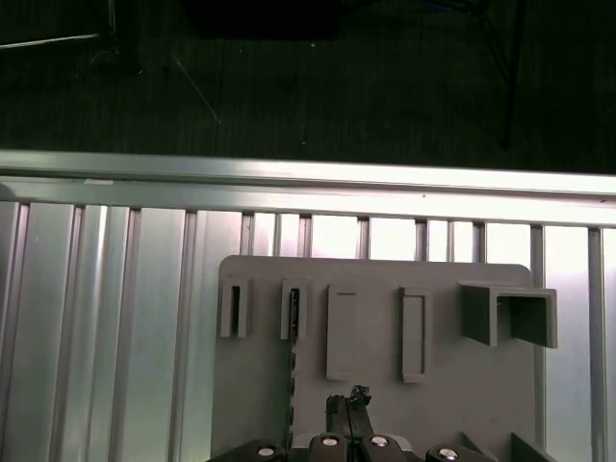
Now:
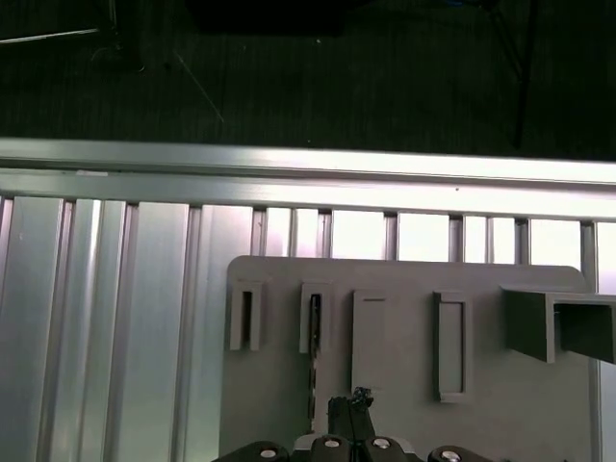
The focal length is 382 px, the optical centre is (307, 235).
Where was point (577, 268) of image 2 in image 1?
[526, 265]
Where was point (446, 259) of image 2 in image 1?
[412, 258]
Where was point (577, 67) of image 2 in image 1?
[563, 71]
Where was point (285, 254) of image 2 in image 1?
[270, 254]
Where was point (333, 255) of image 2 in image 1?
[312, 255]
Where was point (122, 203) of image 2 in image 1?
[126, 208]
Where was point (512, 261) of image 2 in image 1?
[470, 259]
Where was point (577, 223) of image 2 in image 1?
[527, 226]
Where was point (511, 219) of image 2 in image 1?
[469, 223]
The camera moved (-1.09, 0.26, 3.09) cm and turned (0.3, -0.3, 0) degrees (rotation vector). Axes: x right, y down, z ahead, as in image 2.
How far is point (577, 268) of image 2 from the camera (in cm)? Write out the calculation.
Same point in image 1: (526, 265)
Lens distortion: small
Corrected for the turn = (526, 265) rotated by (-0.3, 0.3, 0) degrees = (529, 267)
Shift in x = 529 − 577 = -48 px
Pixels from centre = 529 − 307 = 222 px
Depth = (focal length × move right − pixels from centre × move ahead) / shift = (382 × (-1.09) − 222 × 3.09) / (-48) = (-416.38 − 685.98) / (-48) = -1102.36 / (-48) = 23.0 cm
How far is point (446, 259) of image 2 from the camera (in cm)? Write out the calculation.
Same point in image 1: (412, 258)
Lens distortion: small
Corrected for the turn = (412, 258) rotated by (-0.3, 0.3, 0) degrees = (414, 260)
Shift in x = 414 − 446 = -32 px
Pixels from centre = 414 − 307 = 107 px
Depth = (focal length × move right − pixels from centre × move ahead) / shift = (382 × (-1.09) − 107 × 3.09) / (-32) = (-416.38 − 330.63) / (-32) = -747.01 / (-32) = 23.3 cm
